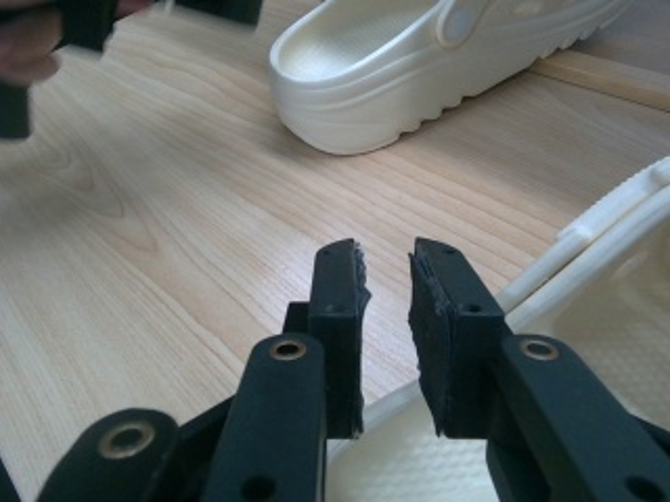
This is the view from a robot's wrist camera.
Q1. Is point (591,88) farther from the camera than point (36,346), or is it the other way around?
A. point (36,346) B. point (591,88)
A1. B. point (591,88)

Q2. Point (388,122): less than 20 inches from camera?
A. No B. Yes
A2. B. Yes

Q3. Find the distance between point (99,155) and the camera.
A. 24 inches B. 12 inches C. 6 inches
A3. B. 12 inches

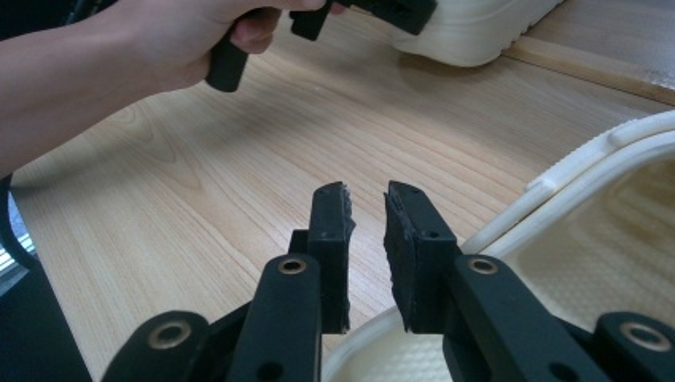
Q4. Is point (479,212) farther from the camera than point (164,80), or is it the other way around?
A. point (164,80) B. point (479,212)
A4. A. point (164,80)

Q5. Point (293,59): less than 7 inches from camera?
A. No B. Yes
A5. A. No

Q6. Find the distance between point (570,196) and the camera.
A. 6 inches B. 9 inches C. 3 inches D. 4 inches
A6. D. 4 inches

